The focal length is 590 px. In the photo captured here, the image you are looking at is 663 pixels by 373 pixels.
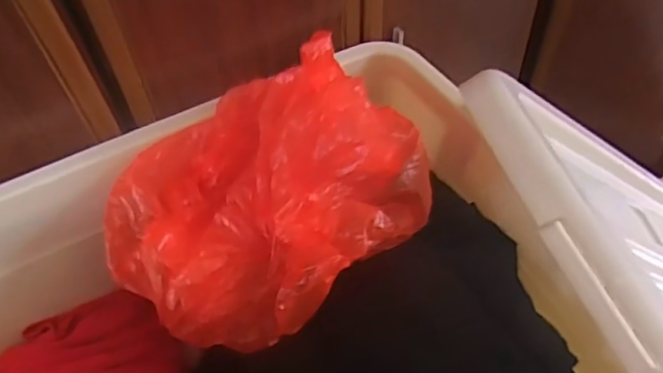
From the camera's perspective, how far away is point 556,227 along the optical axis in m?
0.437

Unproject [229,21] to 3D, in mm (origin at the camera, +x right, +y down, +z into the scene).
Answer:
(-112, -180, 644)

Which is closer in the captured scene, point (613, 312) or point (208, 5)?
point (613, 312)

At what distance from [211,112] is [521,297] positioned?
14.89 inches

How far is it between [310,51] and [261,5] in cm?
12.9

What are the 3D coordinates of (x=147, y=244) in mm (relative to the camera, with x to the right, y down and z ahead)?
(-173, 54, 554)

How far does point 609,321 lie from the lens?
38.7 cm

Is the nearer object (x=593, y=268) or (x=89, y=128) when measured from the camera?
(x=593, y=268)

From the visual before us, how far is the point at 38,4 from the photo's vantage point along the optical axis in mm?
544

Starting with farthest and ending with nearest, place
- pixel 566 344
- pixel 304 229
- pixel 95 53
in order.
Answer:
pixel 95 53
pixel 566 344
pixel 304 229

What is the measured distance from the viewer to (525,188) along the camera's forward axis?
1.536 ft

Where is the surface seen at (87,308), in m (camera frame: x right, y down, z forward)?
(-0.297, 0.148, 0.717)

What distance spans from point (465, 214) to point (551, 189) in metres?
0.160

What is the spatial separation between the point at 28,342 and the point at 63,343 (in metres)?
0.043

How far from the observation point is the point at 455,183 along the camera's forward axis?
0.685 meters

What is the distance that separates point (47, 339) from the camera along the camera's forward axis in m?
0.707

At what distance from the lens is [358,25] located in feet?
2.462

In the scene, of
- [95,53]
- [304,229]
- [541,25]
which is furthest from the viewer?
[541,25]

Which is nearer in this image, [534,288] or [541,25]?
[534,288]

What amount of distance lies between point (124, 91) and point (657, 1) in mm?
820

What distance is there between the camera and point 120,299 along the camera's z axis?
0.718 metres

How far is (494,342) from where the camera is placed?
0.540 meters

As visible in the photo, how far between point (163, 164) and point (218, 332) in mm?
211
